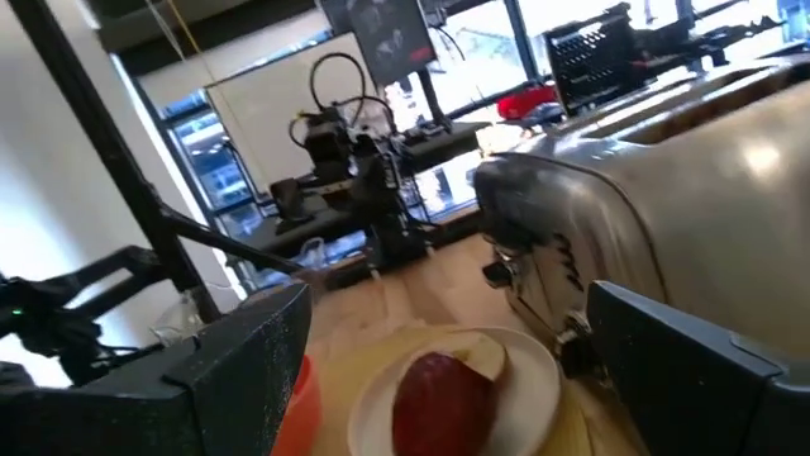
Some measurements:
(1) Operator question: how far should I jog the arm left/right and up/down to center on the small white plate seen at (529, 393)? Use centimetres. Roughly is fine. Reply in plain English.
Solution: 8 cm right and 19 cm down, roughly.
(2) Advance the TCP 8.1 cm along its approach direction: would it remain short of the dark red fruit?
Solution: yes
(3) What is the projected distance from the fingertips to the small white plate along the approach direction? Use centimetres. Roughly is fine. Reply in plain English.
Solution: 17 cm ahead.
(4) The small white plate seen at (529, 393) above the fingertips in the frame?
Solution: No.
